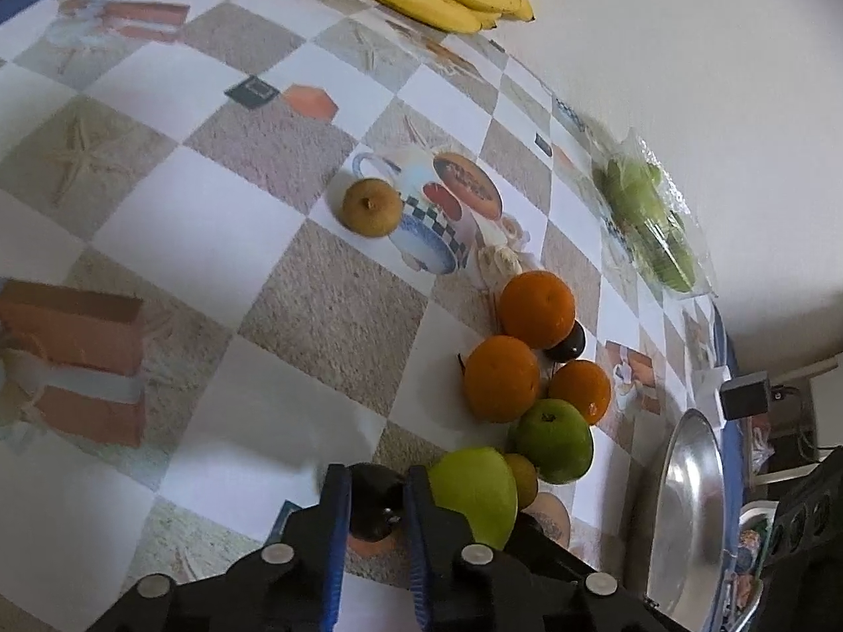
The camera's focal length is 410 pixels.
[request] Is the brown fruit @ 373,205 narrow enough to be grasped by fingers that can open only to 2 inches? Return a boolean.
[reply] True
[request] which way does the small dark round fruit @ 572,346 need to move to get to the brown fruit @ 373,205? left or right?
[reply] Left.
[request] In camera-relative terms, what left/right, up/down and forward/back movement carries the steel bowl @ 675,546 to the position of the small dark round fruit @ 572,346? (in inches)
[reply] Left: 6.8 inches, up: 7.0 inches and back: 2.6 inches.
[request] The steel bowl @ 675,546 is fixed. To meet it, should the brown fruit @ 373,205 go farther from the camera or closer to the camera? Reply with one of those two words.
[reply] Farther.
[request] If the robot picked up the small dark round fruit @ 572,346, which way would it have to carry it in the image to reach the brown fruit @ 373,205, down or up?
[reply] Up.
